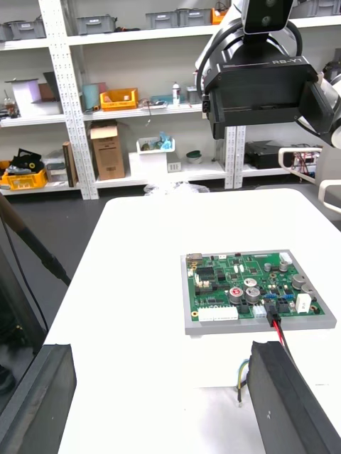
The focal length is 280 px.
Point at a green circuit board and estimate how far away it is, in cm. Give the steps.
Pixel: (211, 281)
Edges: (188, 287), (309, 282)
Apparent size = √((309 − 188)² + (287 − 282)²) = 121 px
Actual size ≈ 17.8 cm
Distance from the camera = focal length × actual size / apparent size = 280 × 17.8 / 121 = 41.2 cm
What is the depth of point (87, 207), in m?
2.500
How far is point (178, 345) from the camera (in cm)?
51.5
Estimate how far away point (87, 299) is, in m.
0.629
